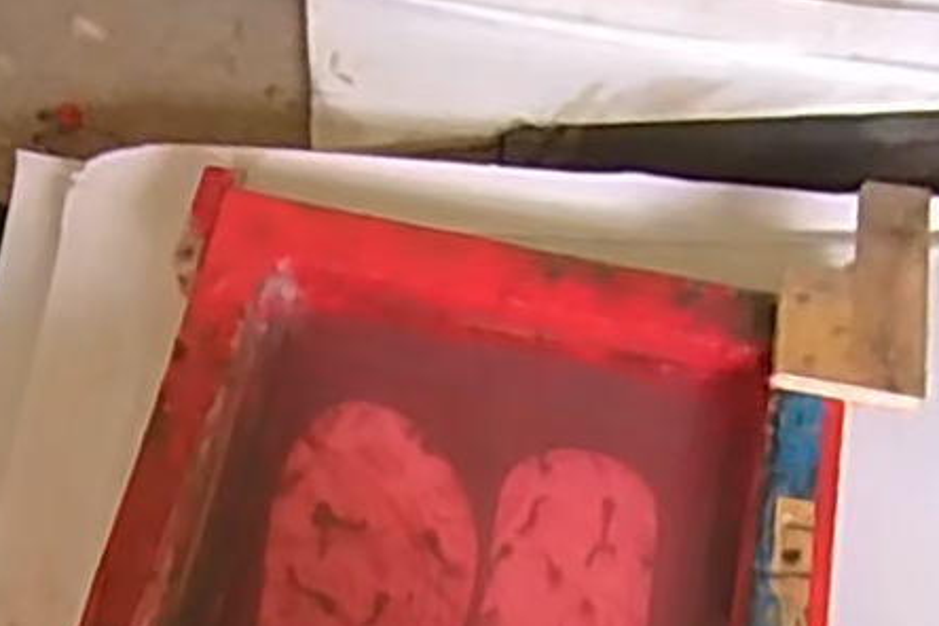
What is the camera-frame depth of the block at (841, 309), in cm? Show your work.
Opposite edges: (869, 183), (869, 402)
True span parallel to the image plane: about 10.3 cm
Apparent span = 402 - 183 = 219 px
Focal length: about 1350 px
Distance from the camera = focal length * true span / apparent span = 1350 * 10.3 / 219 = 63.5 cm
